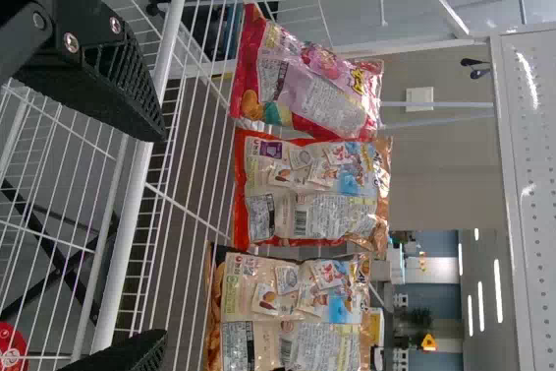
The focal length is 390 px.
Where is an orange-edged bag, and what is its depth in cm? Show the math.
Location: (305, 191)
Endpoints: (236, 188), (388, 195)
Apparent size = sqrt((388 - 236)^2 + (195 - 188)^2) = 152 px
Real size: about 20.0 cm
Distance = focal length * real size / apparent size = 390 * 20.0 / 152 = 51.3 cm
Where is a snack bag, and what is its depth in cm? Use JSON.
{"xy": [292, 84], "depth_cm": 51.5}
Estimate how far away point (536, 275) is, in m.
0.46
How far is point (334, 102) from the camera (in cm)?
53.2
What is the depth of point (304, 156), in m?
0.51
